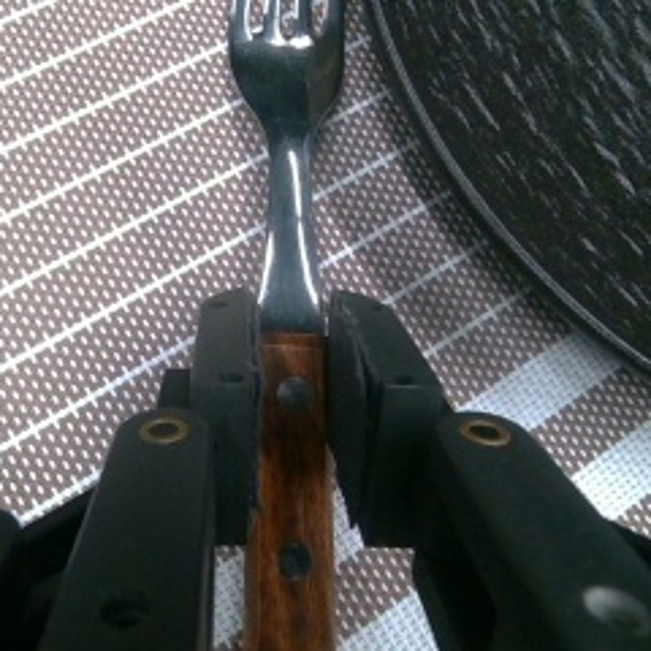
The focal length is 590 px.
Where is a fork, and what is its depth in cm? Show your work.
Position in the image: (286, 66)
Edges: (286, 36), (286, 329)
Size in the image = 329 - 36 = 293 px
True size ≈ 4.9 cm
Distance = focal length * true size / size in the image = 590 * 4.9 / 293 = 9.9 cm
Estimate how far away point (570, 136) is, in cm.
11.3
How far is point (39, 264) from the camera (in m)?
0.112
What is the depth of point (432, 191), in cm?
12.4
